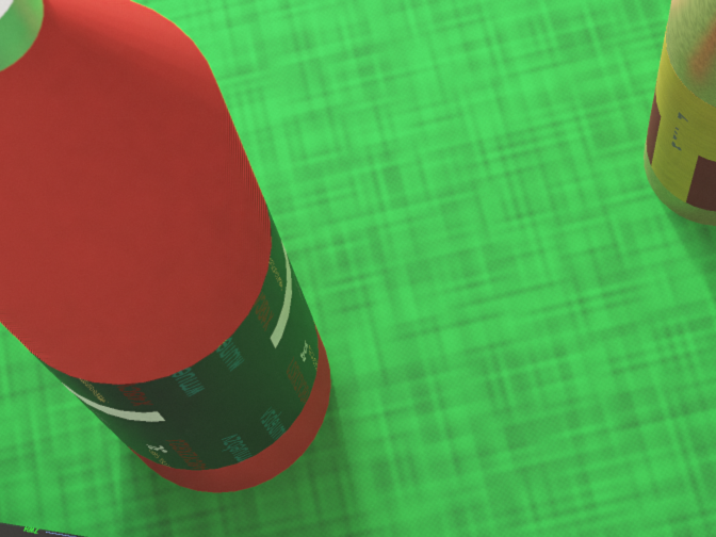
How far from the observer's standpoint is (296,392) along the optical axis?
539 millimetres

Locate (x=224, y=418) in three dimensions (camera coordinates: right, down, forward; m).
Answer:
(-0.045, 0.050, 0.500)

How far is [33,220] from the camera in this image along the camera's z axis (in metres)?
0.357

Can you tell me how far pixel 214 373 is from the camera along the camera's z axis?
0.461m

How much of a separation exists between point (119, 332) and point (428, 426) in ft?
0.701

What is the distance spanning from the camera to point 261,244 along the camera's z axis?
0.442m

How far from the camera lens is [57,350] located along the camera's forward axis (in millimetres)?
419

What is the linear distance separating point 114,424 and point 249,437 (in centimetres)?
5.1

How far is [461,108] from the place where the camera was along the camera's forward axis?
2.095 feet

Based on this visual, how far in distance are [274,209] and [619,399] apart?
164mm

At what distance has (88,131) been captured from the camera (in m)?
0.348

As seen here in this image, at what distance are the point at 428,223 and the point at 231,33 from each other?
0.420 feet

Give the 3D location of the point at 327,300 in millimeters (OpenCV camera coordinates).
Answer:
(-13, 13, 614)

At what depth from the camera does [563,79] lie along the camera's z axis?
0.638m

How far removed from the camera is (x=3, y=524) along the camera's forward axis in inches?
20.44

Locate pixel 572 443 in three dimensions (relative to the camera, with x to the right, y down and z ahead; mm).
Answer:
(84, 69, 583)
